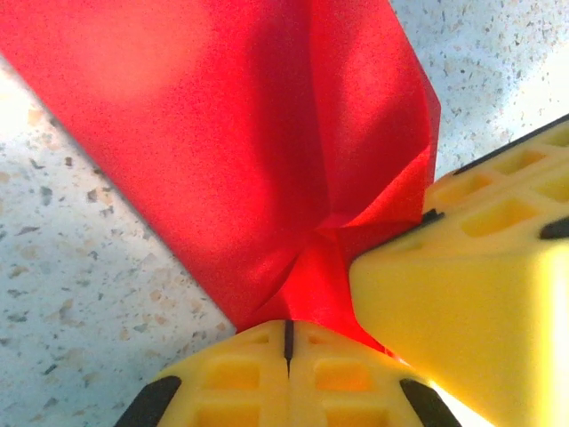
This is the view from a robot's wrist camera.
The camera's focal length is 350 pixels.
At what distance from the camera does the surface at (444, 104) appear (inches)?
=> About 4.9 in.
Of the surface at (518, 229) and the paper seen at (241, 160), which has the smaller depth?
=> The surface at (518, 229).
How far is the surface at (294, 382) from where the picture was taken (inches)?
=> About 2.4 in.
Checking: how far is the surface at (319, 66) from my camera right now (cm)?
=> About 9.6 cm.
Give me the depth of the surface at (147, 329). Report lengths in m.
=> About 0.078 m.
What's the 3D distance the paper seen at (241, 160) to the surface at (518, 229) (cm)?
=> About 6.0 cm.
